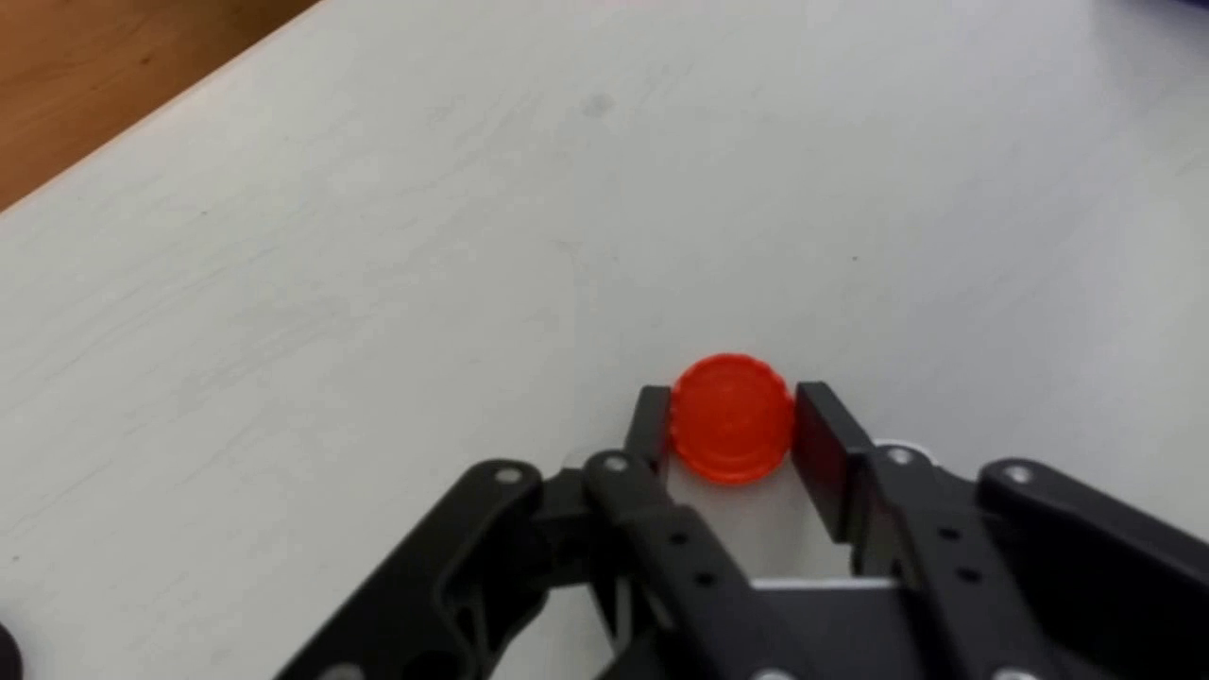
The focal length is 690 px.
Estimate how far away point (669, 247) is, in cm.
17.7
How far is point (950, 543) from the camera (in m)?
0.096
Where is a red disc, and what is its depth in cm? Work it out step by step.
Position in the image: (732, 404)
Endpoints: (728, 484), (734, 354)
Apparent span = sqrt((734 - 728)^2 + (484 - 354)^2) = 130 px
Real span: about 3.1 cm
Depth = focal length * real span / apparent span = 690 * 3.1 / 130 = 16.5 cm
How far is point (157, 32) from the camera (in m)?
0.797
